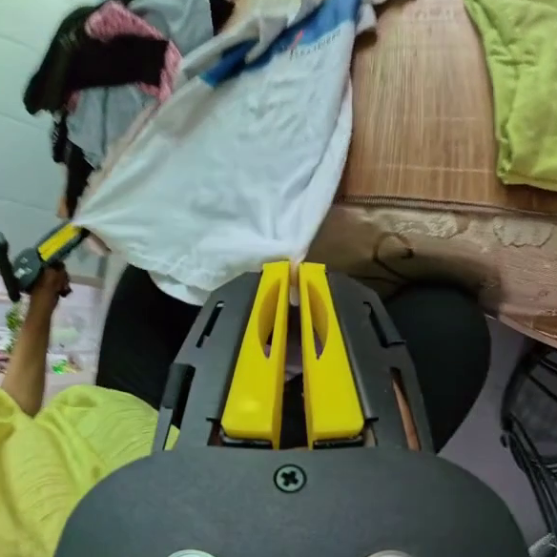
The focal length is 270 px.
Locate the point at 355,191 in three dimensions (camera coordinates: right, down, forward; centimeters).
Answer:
(9.3, -10.7, 30.7)

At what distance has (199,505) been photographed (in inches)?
1.63

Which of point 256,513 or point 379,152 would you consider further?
point 379,152

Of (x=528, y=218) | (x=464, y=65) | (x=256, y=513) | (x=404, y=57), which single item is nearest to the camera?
(x=256, y=513)

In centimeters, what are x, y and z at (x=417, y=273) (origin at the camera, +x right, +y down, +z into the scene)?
(16.7, -0.6, 29.5)

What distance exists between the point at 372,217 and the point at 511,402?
2.509ft

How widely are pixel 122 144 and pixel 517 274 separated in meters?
1.073

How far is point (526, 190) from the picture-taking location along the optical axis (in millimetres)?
194

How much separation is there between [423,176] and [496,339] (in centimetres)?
69.4

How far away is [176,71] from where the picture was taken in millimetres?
558

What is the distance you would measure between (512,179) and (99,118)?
114.2 centimetres

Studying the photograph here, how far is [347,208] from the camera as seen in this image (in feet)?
1.020

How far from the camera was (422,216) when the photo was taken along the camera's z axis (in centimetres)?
26.3

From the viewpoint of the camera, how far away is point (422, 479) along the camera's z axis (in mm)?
42

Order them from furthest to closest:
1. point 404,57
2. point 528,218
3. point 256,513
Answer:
point 404,57 > point 528,218 > point 256,513

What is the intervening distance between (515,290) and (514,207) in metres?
0.098

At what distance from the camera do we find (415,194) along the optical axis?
0.266 meters

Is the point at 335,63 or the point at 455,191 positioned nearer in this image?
the point at 455,191

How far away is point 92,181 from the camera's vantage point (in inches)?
34.56

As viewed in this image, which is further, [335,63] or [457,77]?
[335,63]

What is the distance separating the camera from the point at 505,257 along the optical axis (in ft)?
0.714

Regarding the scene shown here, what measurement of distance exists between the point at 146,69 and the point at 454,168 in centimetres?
88.4

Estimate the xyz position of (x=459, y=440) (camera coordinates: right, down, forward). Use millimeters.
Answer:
(572, 524, 640)
